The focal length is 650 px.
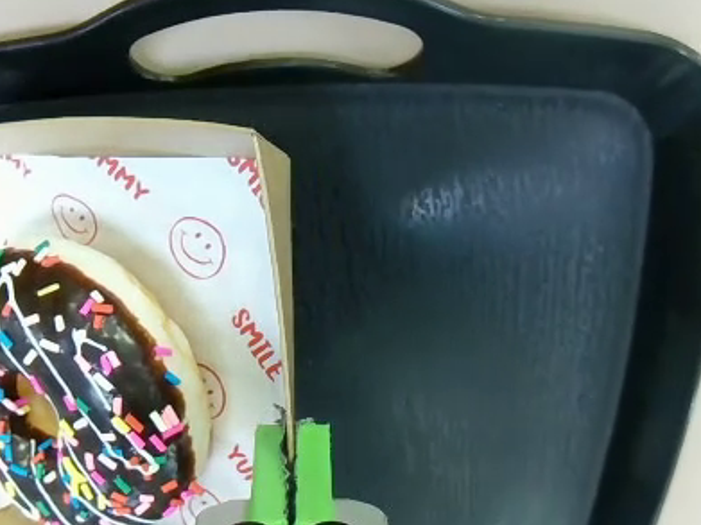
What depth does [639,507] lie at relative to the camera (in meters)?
0.237

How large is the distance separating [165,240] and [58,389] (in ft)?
0.163

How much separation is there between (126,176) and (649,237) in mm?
168

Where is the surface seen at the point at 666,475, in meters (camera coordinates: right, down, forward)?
(0.124, 0.080, 0.223)

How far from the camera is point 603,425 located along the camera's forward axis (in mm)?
230

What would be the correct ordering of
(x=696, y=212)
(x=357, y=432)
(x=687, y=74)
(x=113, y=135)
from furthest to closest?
(x=357, y=432) > (x=696, y=212) > (x=687, y=74) > (x=113, y=135)

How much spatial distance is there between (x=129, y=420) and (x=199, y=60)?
10.8 cm

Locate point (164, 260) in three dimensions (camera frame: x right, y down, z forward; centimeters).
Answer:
(-4.7, -0.1, 15.8)

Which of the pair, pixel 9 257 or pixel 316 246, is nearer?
pixel 9 257

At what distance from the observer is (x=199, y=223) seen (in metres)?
0.154

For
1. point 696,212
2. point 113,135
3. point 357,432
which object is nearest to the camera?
point 113,135

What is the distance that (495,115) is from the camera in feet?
0.643

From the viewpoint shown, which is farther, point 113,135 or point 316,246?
point 316,246

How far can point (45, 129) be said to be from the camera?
15.2 centimetres

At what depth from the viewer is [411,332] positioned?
0.218 metres

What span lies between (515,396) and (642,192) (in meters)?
0.084

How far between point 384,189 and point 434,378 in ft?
0.227

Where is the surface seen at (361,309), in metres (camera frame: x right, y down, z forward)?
(0.004, 0.015, 0.215)

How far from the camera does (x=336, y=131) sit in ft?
0.648

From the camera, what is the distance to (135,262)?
159 millimetres

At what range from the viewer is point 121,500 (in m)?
0.164

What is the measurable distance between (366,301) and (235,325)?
2.55 inches

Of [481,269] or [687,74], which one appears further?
[481,269]
